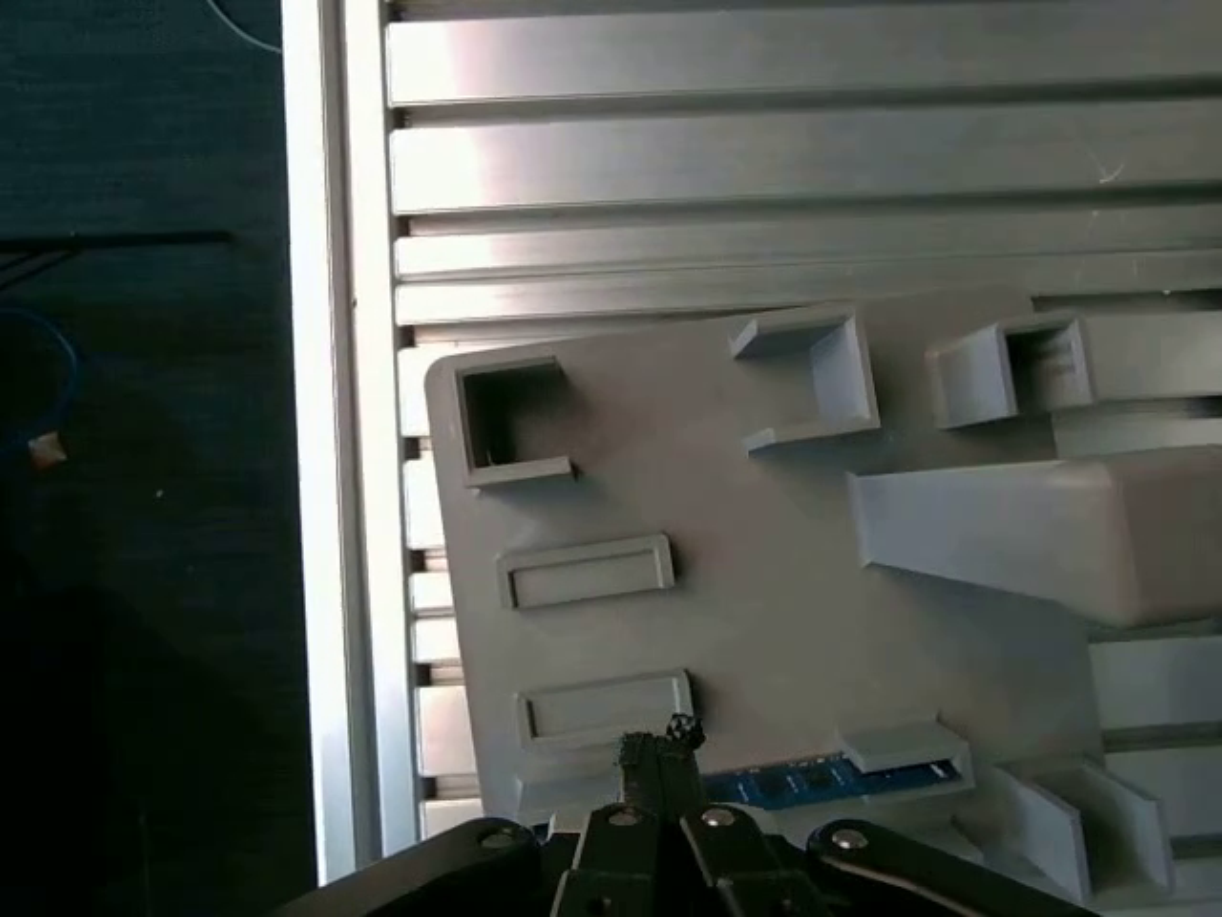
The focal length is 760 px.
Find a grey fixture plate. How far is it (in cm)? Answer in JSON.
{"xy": [799, 644], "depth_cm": 26.2}
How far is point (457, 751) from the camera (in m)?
0.264
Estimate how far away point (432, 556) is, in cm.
26.9
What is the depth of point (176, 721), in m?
1.076
